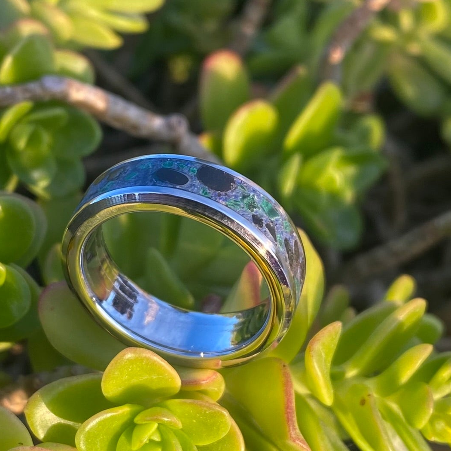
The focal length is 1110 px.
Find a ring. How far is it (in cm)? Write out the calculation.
Pixel: (209, 209)
Edge pixels: (74, 213), (295, 305)
Size in the image = √((295 - 74)² + (305 - 213)²) = 239 px
True size ≈ 2.3 cm
Distance = focal length × true size / size in the image = 1110 × 2.3 / 239 = 10.7 cm
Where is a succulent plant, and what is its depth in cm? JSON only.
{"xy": [143, 428], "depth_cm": 10.1}
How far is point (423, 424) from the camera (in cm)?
10.6
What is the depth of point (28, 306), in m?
0.109
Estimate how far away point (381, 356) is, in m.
0.110
